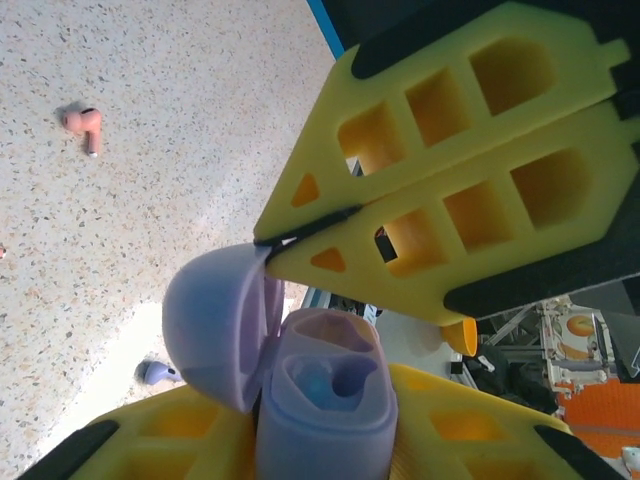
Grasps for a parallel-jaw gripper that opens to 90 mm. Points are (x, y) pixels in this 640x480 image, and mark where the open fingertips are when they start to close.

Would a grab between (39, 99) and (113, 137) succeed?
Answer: No

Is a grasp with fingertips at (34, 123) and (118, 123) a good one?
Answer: Yes

